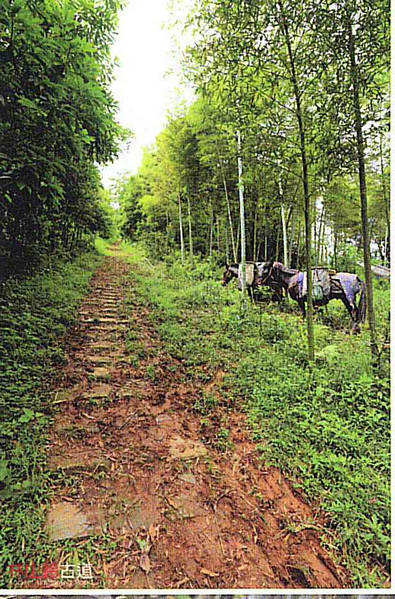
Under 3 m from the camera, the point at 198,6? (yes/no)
no

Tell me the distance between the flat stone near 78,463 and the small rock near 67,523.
around 0.46 m

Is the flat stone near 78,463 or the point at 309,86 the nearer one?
the flat stone near 78,463

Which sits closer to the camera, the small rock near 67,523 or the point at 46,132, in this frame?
the small rock near 67,523

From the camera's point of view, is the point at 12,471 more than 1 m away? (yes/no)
yes

